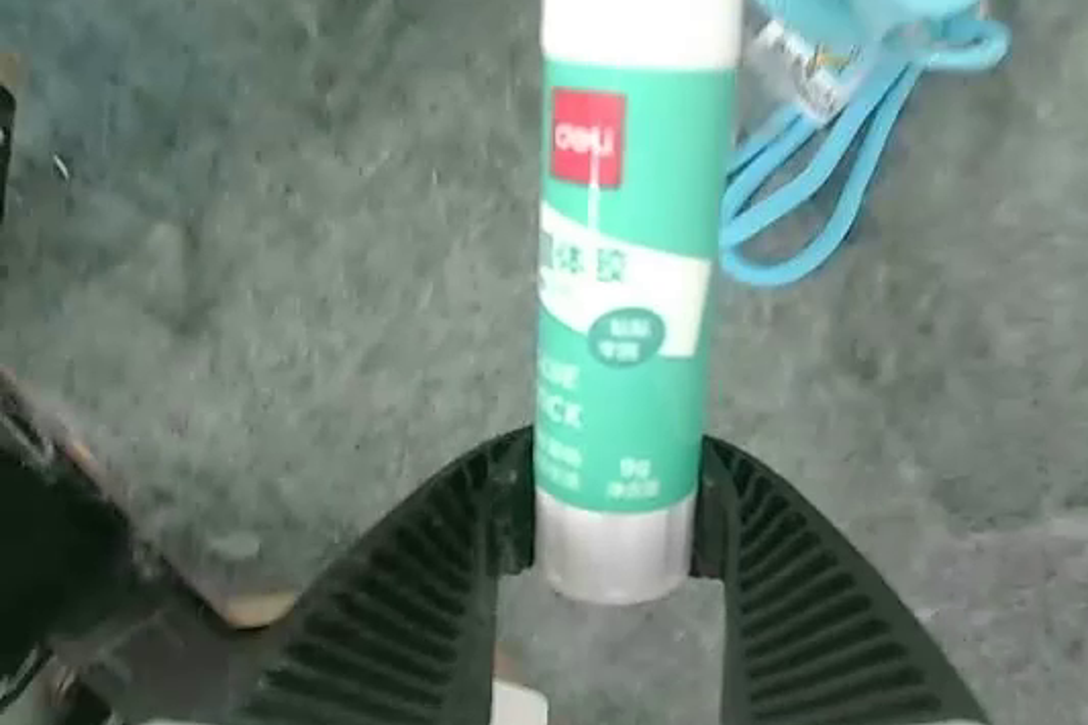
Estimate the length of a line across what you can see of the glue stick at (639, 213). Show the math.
True size ~ 2.1 cm
Endpoints: (539, 208), (716, 217)
Size in the image = sqrt((716 - 539)**2 + (217 - 208)**2) = 177 px
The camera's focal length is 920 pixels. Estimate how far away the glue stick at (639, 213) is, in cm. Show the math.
Depth = focal length * true size / size in the image = 920 * 2.1 / 177 = 10.9 cm
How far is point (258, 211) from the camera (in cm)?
23.3
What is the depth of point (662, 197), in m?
0.102
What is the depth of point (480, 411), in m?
0.247
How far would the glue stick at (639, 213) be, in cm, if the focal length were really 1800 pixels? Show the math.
Depth = focal length * true size / size in the image = 1800 * 2.1 / 177 = 21.4 cm
